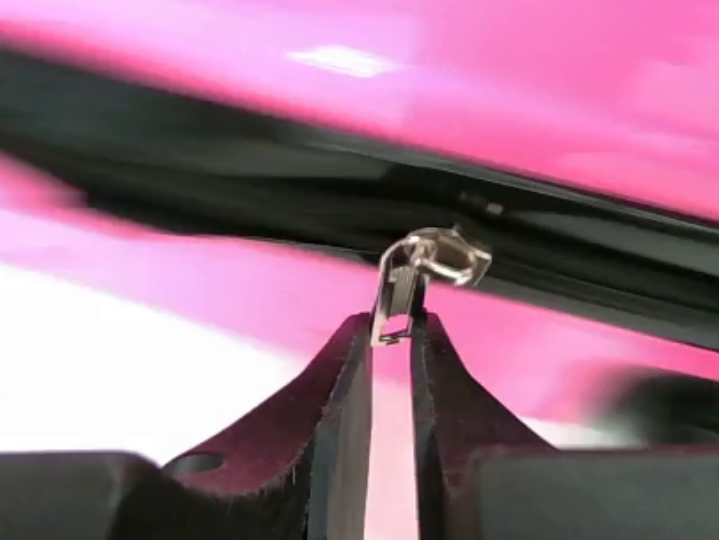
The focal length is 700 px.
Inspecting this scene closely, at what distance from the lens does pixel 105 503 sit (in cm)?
3.4

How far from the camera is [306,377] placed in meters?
0.108

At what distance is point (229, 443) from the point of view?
0.275 ft

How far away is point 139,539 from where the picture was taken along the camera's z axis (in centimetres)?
3.8

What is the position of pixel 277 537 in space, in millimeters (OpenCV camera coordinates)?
(-6, 21, 55)

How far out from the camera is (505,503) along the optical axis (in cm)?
3.1

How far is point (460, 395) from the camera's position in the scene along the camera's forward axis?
0.321 feet

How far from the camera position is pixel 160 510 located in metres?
0.040

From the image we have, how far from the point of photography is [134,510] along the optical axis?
37 mm

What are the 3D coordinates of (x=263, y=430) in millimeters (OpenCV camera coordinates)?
(-12, 20, 88)

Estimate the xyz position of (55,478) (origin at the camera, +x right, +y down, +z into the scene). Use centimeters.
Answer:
(-1.4, 1.0, 3.4)

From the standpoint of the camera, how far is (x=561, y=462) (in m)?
0.032
